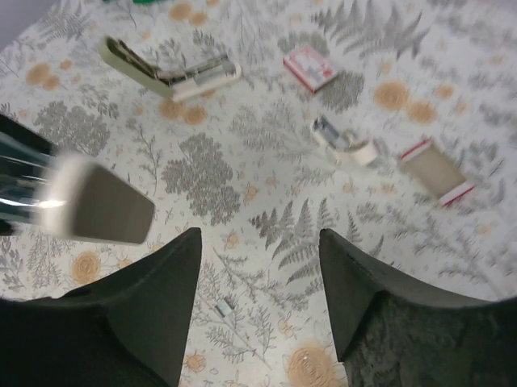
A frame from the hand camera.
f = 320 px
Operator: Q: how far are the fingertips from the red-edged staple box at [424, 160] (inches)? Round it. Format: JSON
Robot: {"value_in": 10}
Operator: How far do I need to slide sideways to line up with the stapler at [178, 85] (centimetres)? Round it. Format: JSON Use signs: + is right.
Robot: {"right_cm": -11}
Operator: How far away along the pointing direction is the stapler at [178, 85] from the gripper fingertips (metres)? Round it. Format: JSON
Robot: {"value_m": 0.30}
